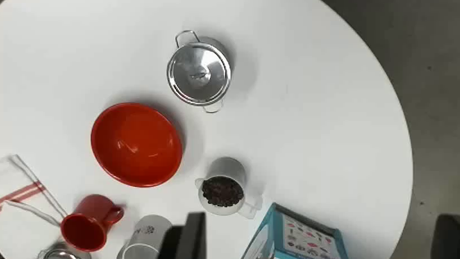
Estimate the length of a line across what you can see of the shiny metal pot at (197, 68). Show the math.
Actual size ≈ 9.9 cm
Edges: (169, 61), (229, 81)
Size in the image = √((229 - 169)² + (81 - 61)²) = 63 px
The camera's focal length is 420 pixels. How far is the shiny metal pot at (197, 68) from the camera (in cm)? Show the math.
Depth = focal length × actual size / size in the image = 420 × 9.9 / 63 = 66.0 cm
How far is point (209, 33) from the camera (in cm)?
67.8
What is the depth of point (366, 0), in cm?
132.9
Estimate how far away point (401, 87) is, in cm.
144.4
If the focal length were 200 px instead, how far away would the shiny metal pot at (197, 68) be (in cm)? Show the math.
Depth = focal length × actual size / size in the image = 200 × 9.9 / 63 = 31.4 cm
